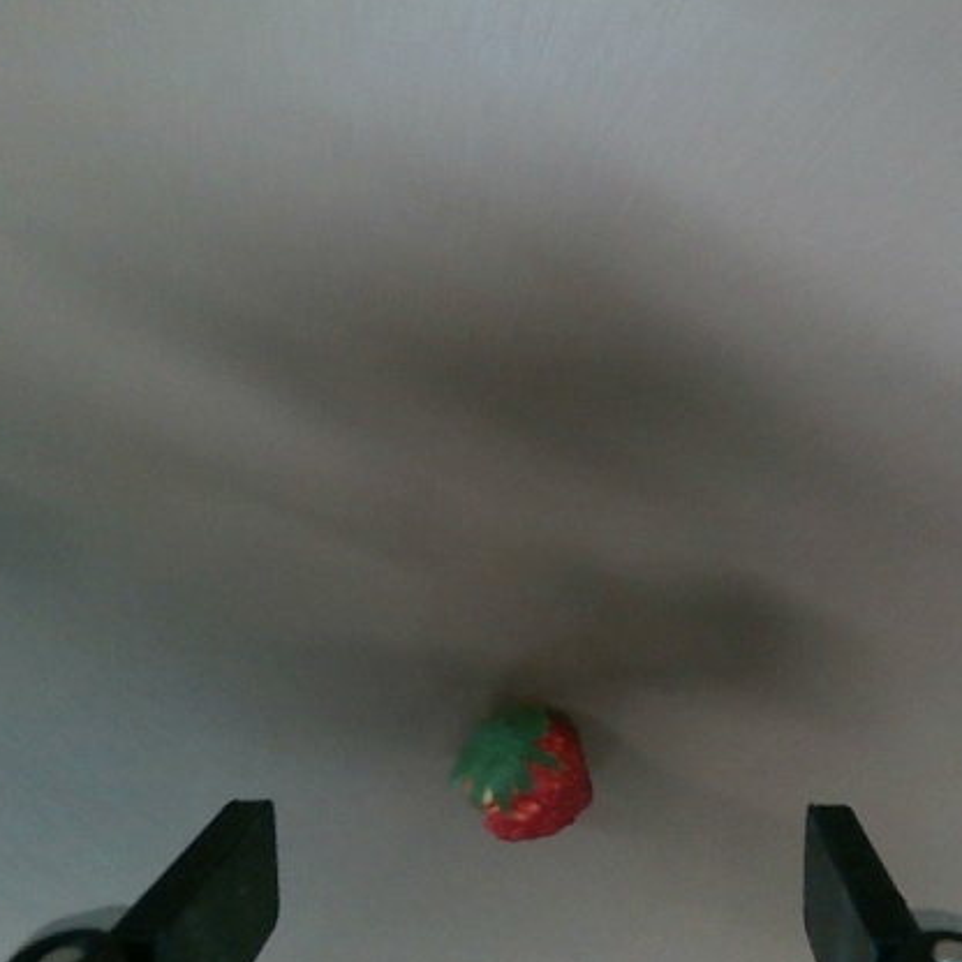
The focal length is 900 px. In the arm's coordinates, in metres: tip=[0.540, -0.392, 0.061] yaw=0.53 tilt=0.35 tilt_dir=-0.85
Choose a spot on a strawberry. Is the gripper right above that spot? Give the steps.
Strawberry: at (526, 773)
Going straight down, the gripper lands at: (538, 626)
Gap right in the image ≈ -0.005 m
Gap up in the image ≈ -0.027 m
Image right, in the arm's axes = (cos(yaw), sin(yaw)) = (cos(0.53), sin(0.53)) = (0.863, 0.506)
Image up, in the arm's axes = (-sin(yaw), cos(yaw)) = (-0.506, 0.863)
Move = gap right × image right + gap up × image up = -0.005 × (0.863, 0.506) + (-0.027) × (-0.506, 0.863) = (0.009, -0.026) m
Goal = tip + move = (0.540, -0.392) + (0.009, -0.026) = (0.549, -0.418) m
Distance to move = √(0.009² + (-0.026)²) = 0.028 m
Lined up (within 0.02 m)? 0.028 ≥ 0.02, so no
